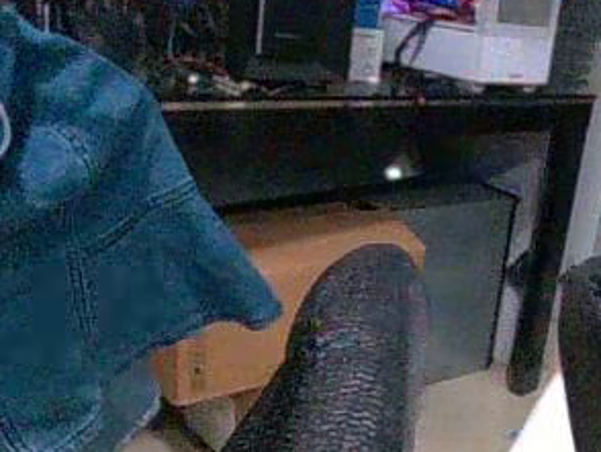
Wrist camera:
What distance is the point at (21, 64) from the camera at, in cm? 52 cm
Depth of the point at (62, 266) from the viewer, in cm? 54 cm
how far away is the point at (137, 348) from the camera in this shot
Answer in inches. 24 in
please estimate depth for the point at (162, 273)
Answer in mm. 604 mm
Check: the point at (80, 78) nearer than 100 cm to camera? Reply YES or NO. YES
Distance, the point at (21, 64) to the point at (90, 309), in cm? 16 cm
